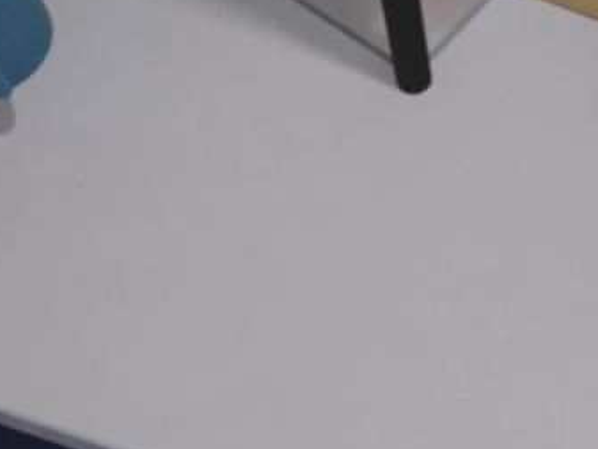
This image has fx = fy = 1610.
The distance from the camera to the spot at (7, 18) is 91.2cm.
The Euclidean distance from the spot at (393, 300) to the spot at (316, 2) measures 19.5cm.
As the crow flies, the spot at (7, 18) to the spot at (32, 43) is 3.4cm.
